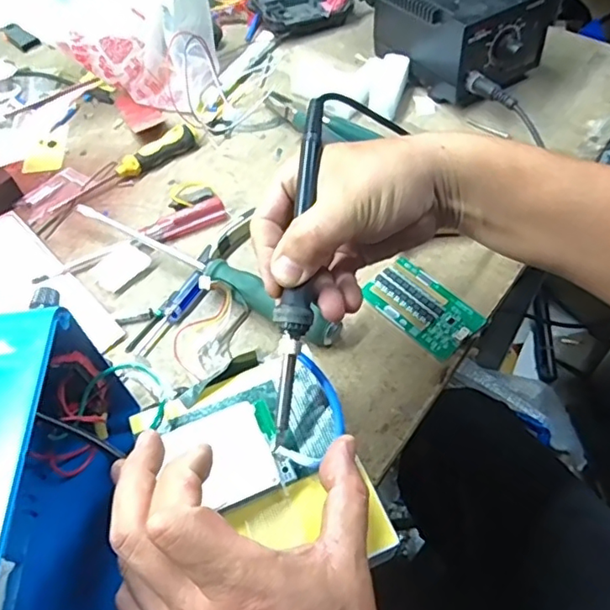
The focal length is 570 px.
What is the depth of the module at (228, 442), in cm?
32.7
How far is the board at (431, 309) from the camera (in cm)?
45.1
